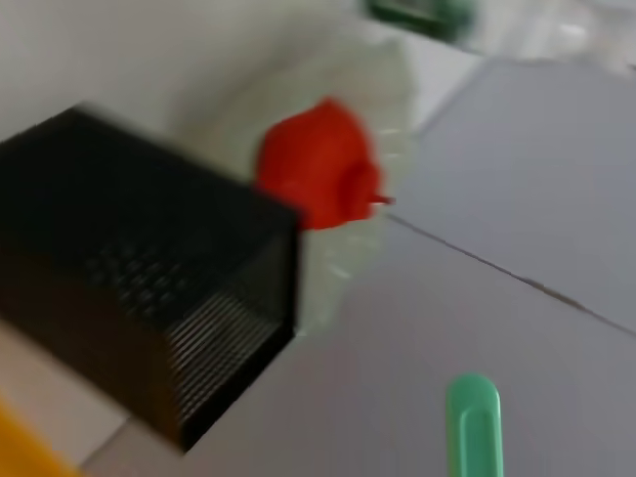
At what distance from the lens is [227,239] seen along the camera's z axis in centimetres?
20.0

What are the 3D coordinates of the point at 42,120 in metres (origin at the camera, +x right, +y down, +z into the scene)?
(-0.107, -0.046, 0.244)

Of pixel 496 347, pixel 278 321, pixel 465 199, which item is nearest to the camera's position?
pixel 278 321

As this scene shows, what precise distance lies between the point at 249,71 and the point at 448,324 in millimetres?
245

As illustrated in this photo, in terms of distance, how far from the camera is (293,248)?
22.7 cm

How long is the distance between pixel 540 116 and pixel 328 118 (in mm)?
388

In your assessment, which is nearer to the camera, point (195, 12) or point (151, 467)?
point (195, 12)

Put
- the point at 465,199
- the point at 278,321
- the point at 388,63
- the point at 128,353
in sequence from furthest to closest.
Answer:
the point at 465,199 → the point at 388,63 → the point at 278,321 → the point at 128,353

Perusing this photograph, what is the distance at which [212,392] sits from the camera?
229 mm

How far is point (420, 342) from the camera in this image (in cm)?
45.8

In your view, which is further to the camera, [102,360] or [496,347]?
[496,347]

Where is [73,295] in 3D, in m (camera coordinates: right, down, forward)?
(-0.076, 0.018, 0.194)

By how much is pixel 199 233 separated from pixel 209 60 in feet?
0.465

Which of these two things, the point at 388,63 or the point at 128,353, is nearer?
the point at 128,353

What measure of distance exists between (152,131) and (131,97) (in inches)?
0.93

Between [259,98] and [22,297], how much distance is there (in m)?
0.182

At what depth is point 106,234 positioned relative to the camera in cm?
19.8

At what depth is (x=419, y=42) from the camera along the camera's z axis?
0.538 meters

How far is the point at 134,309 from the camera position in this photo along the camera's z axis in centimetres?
17.7

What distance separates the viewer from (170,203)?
212 millimetres

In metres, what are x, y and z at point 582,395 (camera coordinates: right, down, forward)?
(0.183, 0.109, 0.433)

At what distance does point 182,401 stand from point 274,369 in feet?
0.765

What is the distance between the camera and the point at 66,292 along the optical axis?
19.5cm
